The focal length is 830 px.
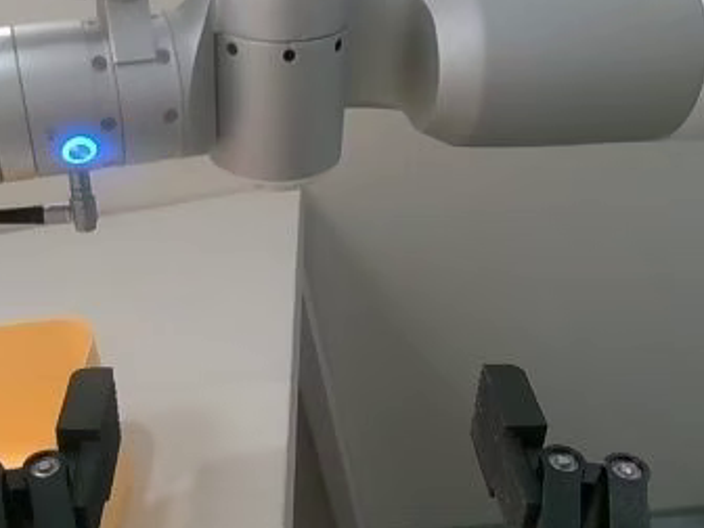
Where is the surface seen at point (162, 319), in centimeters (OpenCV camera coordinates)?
(-17.5, 5.1, 74.8)

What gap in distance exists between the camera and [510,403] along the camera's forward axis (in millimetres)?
170

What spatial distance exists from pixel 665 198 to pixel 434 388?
1.266ft

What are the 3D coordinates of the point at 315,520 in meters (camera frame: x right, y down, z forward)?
(-0.059, 0.412, 1.306)

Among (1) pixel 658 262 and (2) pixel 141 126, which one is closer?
(2) pixel 141 126

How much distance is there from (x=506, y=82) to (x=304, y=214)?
25.50 inches

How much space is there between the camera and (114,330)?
2.430 feet

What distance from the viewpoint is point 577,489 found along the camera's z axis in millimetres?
148

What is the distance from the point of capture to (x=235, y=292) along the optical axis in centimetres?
77.2

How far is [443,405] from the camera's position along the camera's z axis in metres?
1.180

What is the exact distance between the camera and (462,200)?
982 mm

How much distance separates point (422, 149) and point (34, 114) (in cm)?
68.9

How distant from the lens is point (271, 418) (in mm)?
611

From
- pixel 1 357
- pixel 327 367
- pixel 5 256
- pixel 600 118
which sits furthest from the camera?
pixel 327 367

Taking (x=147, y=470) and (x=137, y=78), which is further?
(x=147, y=470)

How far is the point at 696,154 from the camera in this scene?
3.177 feet

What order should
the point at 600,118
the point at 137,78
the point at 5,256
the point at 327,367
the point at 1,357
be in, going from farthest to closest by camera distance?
the point at 327,367, the point at 5,256, the point at 1,357, the point at 600,118, the point at 137,78

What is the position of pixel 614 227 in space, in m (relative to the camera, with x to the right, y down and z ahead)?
(0.310, -0.042, 1.019)

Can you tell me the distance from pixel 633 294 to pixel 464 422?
297 mm

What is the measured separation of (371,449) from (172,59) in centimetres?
99.8

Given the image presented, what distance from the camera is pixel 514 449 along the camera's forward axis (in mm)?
161

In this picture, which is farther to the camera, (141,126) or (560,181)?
(560,181)

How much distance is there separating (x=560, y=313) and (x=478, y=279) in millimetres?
126
